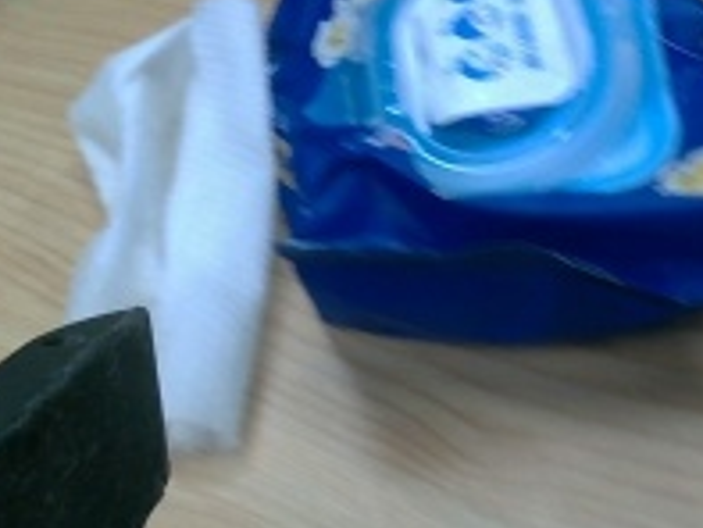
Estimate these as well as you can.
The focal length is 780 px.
Operator: Which is at less depth: the surface at (576, 322) or the surface at (437, 5)?
Robot: Between the surface at (437, 5) and the surface at (576, 322), the nearer to the camera turns out to be the surface at (576, 322).
Operator: I want to know how far the surface at (272, 372) is from the surface at (437, 5).
Robot: The surface at (272, 372) and the surface at (437, 5) are 11.8 cm apart.
Operator: Quick one: depth of the surface at (194, 326)?
Robot: The distance from the camera to the surface at (194, 326) comes out to 19.8 cm.
Operator: Could you check if the surface at (272, 372) is closer to the camera than 40 cm?
Robot: yes
Operator: What's the z-distance of the surface at (537, 176) from the camera?
Robot: The surface at (537, 176) appears at a camera distance of 18.4 cm.
Operator: How far does the surface at (537, 176) sit from the surface at (401, 272)?
Robot: The surface at (401, 272) and the surface at (537, 176) sit about 4.5 cm from each other.
Operator: From the camera, how far is the surface at (290, 105)?
Robot: From the lens, the surface at (290, 105) is about 23.5 cm away.
